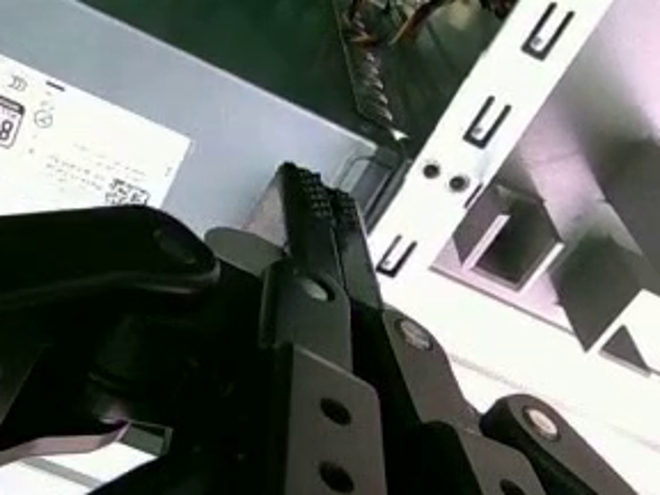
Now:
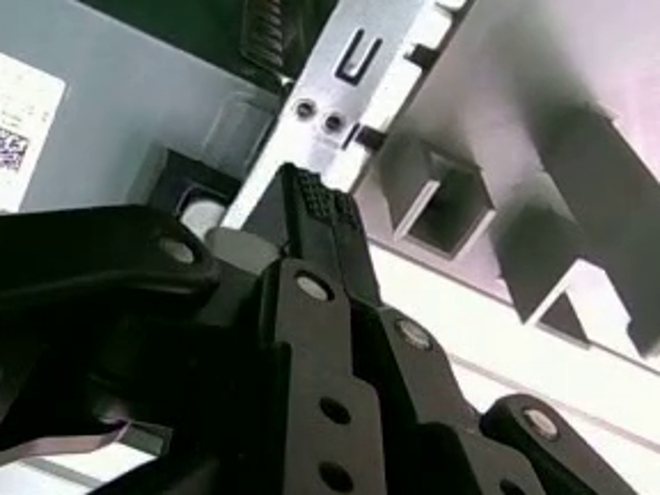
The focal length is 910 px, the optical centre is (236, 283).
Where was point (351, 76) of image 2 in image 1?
[478, 140]
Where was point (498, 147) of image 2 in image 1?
[560, 179]
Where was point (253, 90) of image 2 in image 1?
[372, 148]
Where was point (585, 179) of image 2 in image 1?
[651, 213]
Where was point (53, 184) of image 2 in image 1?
hidden
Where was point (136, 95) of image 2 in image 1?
[258, 151]
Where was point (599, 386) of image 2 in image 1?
[657, 412]
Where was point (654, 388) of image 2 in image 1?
out of view
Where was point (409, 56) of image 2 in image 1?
hidden
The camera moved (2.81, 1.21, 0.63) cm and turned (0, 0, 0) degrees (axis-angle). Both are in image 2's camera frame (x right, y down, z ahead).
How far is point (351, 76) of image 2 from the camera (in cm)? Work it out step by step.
Same point in image 1: (478, 140)
Lens distortion: small
With the camera's turn undone = (478, 140) rotated by (0, 0, 0) degrees = (478, 140)
Shift in x = 478 - 351 = 127 px
Pixels from centre = 478 - 236 = 242 px
Depth = (focal length * move right - pixels from centre * move ahead) / shift = (910 * 2.81 - 242 * 0.63) / 127 = (2557.1 - 152.46) / 127 = 2404.64 / 127 = 18.9 cm
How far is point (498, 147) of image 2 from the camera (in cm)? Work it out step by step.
Same point in image 1: (560, 179)
Lens distortion: small
With the camera's turn undone = (560, 179) rotated by (0, 0, 0) degrees = (560, 179)
Shift in x = 560 - 498 = 62 px
Pixels from centre = 560 - 236 = 324 px
Depth = (focal length * move right - pixels from centre * move ahead) / shift = (910 * 2.81 - 324 * 0.63) / 62 = (2557.1 - 204.12) / 62 = 2352.98 / 62 = 38.0 cm
